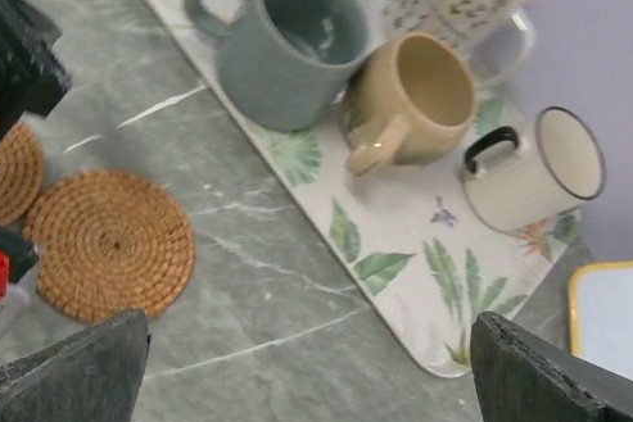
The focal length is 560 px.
### Is the tool tip closer to the woven coaster seen at [105, 223] or the leaf-print tray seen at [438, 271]?
The woven coaster

